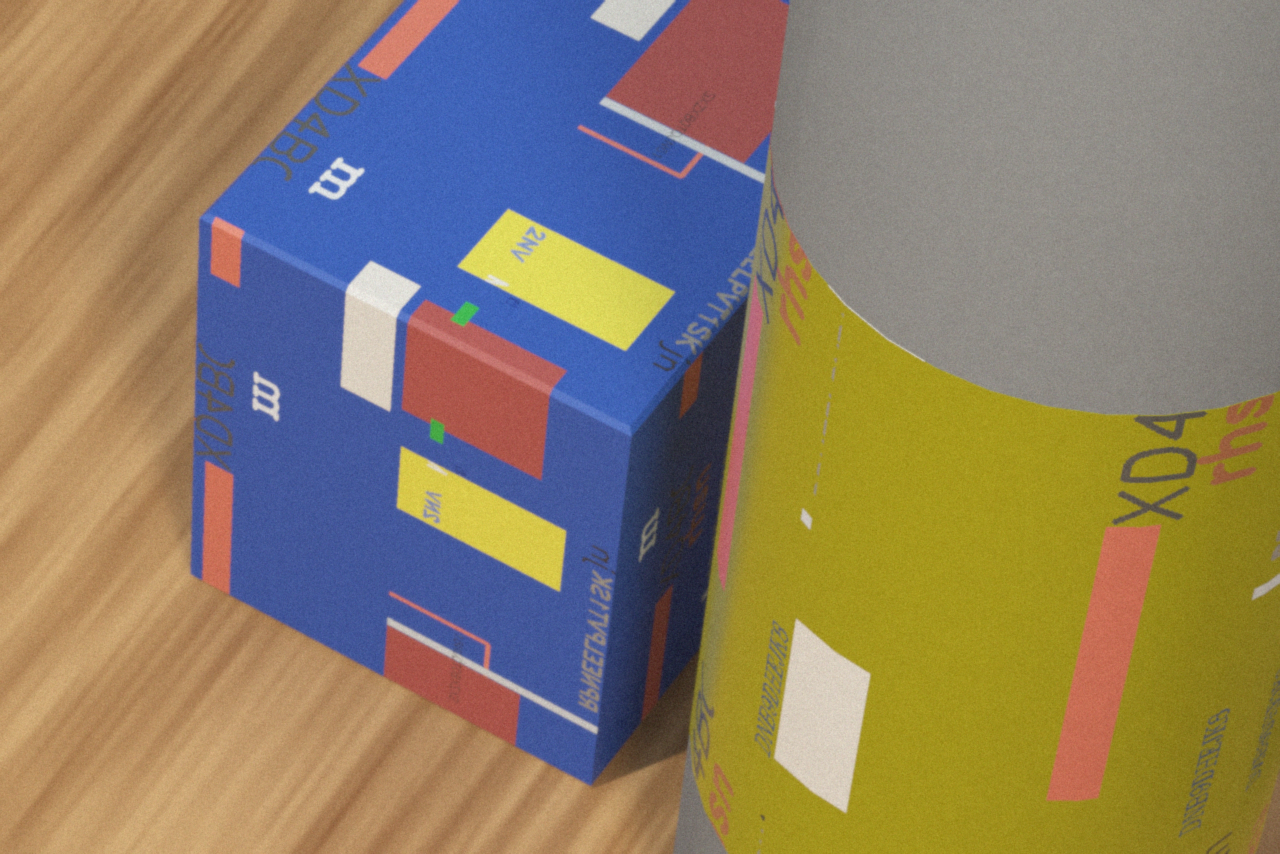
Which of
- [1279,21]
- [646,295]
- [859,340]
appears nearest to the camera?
[1279,21]

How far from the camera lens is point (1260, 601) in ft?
2.12

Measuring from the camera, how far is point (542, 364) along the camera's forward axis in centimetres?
70.8

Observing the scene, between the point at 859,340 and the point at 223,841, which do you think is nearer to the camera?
the point at 859,340

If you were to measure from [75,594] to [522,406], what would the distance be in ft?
0.31

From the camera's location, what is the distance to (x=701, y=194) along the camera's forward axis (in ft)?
2.40

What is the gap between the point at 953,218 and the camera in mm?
595

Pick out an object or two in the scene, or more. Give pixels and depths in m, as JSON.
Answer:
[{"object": "box", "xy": [492, 354], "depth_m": 0.709}]

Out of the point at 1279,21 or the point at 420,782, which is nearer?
the point at 1279,21

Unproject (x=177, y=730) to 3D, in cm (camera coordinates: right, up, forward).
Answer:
(-6.4, -4.2, 76.0)

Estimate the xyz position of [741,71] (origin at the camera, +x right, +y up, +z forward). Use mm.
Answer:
(14, 48, 746)

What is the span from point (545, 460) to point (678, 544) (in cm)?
3.5

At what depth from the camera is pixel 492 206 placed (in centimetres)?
72.6

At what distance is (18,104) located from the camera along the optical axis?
2.742 feet

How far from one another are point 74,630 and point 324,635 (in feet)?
0.12

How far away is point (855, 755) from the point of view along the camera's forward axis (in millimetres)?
667

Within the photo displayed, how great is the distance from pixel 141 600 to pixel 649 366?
0.10 meters

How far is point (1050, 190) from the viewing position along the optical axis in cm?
58.5
